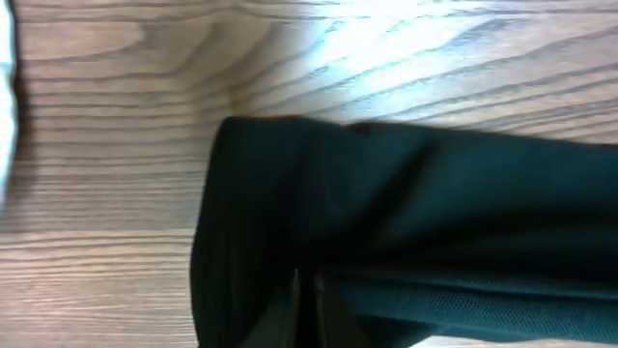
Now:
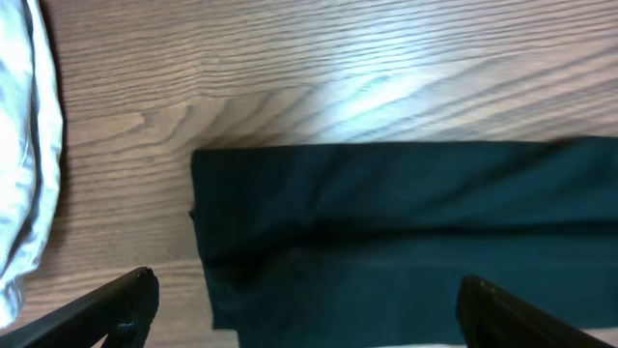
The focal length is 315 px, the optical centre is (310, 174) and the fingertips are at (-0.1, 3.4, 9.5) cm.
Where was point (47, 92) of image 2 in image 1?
out of view
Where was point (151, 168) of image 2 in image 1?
[152, 109]
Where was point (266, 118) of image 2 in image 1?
[329, 59]
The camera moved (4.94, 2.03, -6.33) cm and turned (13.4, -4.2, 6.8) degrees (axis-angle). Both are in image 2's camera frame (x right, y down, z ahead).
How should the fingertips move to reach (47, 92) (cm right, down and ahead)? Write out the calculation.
Match in image 1: out of view, so can't triangulate
Depth by eye ≈ 22.5 cm
Right of the camera ≈ -19.0 cm
Down from the camera ≈ -6.0 cm
Offset = (right, down, depth) − fingertips = (-19.0, -6.0, 22.5) − (-0.1, 3.4, 9.5) = (-18.9, -9.4, 13.0) cm
Would the fingertips close on that exact spot? no
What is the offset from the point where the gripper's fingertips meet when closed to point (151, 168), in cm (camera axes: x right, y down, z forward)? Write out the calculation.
Match in image 1: (152, 109)
Lens distortion: small
With the camera's turn undone = (152, 109) rotated by (-13.4, 4.2, -6.8) degrees = (180, 201)
Shift in y = 201 − 168 = 33 px
Pixels from centre = 201 − 174 = 27 px
Depth = (focal length × move down − pixels from centre × move ahead) / shift = (315 × 2.03 − 27 × (-6.33)) / 33 = (639.45 − (-170.91)) / 33 = 810.36 / 33 = 24.6 cm
Right of the camera = (x − centre x) × depth / focal length = (151 − 310) × 24.6 / 315 = -12.4 cm
Down from the camera = (y − centre y) × depth / focal length = (168 − 174) × 24.6 / 315 = -0.5 cm
Offset = (right, down, depth) − fingertips = (-12.4, -0.5, 24.6) − (-0.1, 3.4, 9.5) = (-12.3, -3.9, 15.1) cm
Would the fingertips close on that exact spot? no
